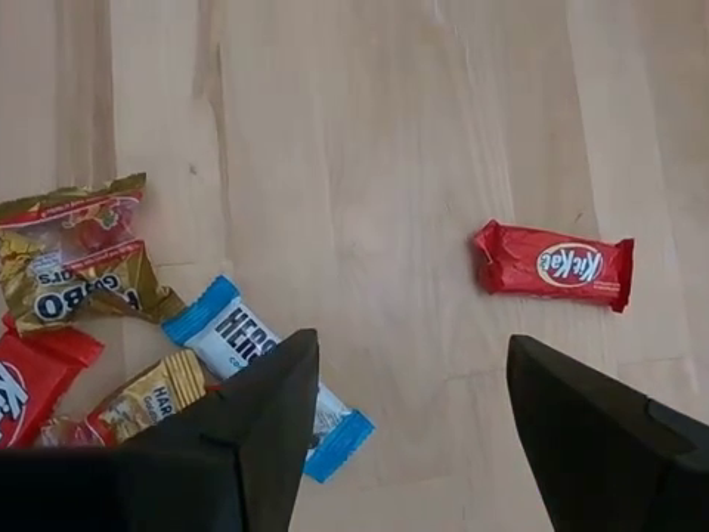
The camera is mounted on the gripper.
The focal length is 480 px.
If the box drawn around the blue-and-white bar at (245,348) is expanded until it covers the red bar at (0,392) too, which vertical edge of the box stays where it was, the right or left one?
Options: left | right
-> right
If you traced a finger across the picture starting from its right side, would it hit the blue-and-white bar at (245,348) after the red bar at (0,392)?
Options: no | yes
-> no
